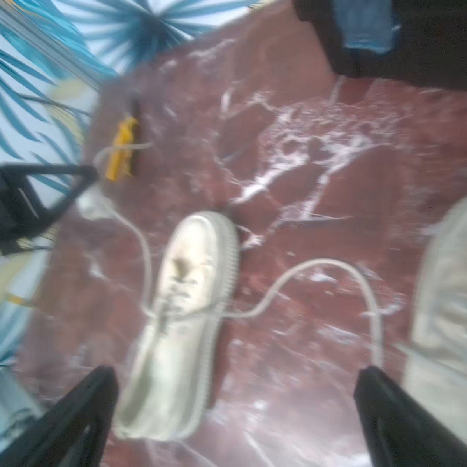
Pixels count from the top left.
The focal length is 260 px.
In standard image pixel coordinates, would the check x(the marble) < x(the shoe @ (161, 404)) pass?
no
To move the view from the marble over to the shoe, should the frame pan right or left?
left
